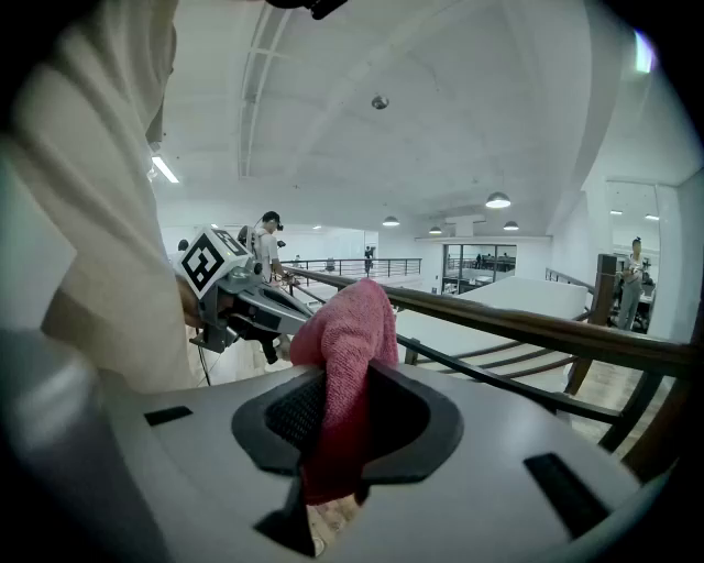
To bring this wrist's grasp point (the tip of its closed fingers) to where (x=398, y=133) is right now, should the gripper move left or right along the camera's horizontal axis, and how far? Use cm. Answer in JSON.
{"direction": "right", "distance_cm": 106.3}

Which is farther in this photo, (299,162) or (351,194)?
(351,194)

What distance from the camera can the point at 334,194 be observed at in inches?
202.47

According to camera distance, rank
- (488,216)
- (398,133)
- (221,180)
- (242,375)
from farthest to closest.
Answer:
(488,216)
(221,180)
(398,133)
(242,375)

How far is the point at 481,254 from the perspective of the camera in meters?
6.403

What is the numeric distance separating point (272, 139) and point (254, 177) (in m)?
1.553

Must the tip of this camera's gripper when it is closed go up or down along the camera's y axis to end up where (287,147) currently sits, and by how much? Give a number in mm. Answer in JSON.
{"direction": "up", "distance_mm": 2996}

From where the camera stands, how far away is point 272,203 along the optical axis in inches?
177.12

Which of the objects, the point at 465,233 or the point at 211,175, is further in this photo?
the point at 465,233

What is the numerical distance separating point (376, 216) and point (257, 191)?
14.191 ft

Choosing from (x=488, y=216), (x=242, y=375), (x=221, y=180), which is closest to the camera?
(x=242, y=375)

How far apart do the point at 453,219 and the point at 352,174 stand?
13.837ft

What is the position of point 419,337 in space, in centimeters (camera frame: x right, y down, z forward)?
(109.8, 90.2, 238.6)

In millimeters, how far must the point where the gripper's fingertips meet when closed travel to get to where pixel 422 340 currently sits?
2650

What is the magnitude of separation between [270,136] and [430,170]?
413.3 centimetres

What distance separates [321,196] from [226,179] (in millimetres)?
2859

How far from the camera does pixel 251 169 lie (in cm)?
354.5

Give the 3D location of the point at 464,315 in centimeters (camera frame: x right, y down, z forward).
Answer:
(38.1, 11.9, 47.7)

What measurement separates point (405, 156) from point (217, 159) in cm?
445.6

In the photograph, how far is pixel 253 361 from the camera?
1.705 m

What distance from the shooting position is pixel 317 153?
340.3cm

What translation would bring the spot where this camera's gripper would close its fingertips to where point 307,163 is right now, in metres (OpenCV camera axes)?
(-1.049, -3.034, 3.639)

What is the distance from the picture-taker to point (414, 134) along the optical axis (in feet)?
9.016

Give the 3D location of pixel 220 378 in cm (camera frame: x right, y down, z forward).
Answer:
(-130.8, 102.6, 130.6)

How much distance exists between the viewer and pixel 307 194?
4781mm

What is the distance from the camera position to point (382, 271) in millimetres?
7343

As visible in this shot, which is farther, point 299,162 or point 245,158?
point 299,162
